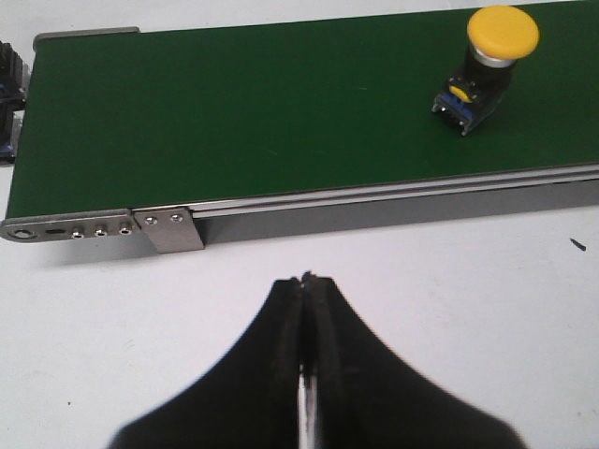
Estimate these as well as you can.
Tell me the distance between the camera and the spot at (227, 267). I need it in mm. Tell me briefly. -> Close to 346 mm.
If I'm looking through this camera, how far away is the spot at (144, 404)? I need it in mm. Tell me briefly. -> That's 302 mm.
Has the spot at (264, 375) got more than 100 mm of space between it and the camera? Return a boolean. -> false
camera to the spot at (485, 212) longer than camera to the spot at (468, 93)? Return a boolean. -> true
Pick the farther one: the spot at (117, 270) or the spot at (141, 21). Tell me briefly. -> Probably the spot at (141, 21).
Give me the direct distance from the spot at (264, 375) to the spot at (485, 212). I need it in mm. Tell me briefly. -> Looks like 342 mm.
Please estimate how far the spot at (117, 270) lies from the spot at (468, 93). I need it in mm. Tell me briefly. -> Looks like 273 mm.
